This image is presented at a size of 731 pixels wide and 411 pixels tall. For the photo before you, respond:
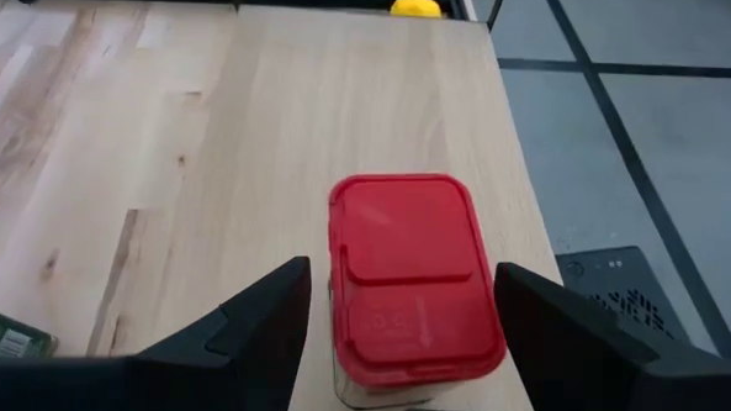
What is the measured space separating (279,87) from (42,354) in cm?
26.4

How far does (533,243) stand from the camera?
21.7 cm

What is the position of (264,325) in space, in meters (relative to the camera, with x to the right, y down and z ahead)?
(-0.018, 0.021, 0.069)

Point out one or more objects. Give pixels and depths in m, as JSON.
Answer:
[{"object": "red square tin", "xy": [411, 274], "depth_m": 0.113}]

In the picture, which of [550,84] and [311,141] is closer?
[311,141]

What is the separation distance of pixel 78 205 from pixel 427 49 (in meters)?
0.343

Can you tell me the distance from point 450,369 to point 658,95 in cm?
207.6

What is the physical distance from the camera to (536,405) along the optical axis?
84 mm

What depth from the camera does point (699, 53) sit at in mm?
1861

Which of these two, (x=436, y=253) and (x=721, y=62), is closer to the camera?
(x=436, y=253)

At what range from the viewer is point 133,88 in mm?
454

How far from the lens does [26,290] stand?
1.072ft

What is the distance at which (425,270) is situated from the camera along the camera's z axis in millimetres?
114

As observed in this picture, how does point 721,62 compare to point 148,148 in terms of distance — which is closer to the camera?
point 148,148

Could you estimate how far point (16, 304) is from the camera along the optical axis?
0.320 m

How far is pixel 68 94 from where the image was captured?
0.441m

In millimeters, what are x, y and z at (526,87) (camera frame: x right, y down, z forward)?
(674, -493, 1653)
